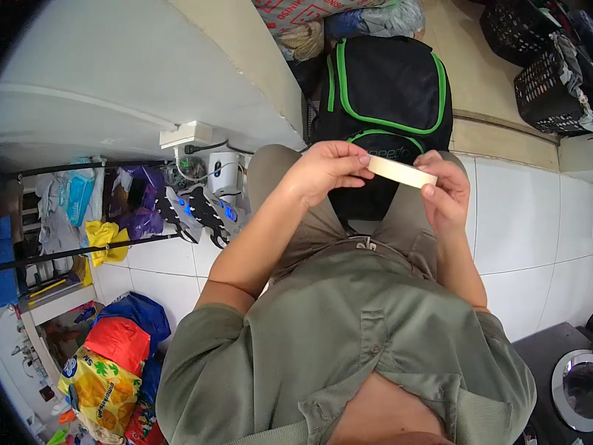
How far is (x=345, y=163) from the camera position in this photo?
26.7cm

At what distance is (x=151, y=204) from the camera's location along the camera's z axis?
74.6cm

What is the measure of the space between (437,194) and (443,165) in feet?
0.110

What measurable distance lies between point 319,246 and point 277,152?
0.694 ft

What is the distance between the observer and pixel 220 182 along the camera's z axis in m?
0.785

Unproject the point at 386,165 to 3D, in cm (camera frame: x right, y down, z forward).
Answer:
(9.7, -6.2, 22.9)

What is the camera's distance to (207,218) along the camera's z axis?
0.641 metres

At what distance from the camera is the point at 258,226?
0.958ft

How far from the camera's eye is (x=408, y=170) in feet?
0.709

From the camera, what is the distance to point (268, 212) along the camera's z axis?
0.285 meters

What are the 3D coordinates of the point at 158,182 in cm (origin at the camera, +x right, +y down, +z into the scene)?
(-54.4, -15.8, 76.5)

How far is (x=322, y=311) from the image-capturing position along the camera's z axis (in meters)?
0.214

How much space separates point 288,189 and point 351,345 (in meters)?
0.187

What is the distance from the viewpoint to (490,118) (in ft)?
1.769

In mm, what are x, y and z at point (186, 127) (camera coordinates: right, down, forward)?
(-255, -219, 449)
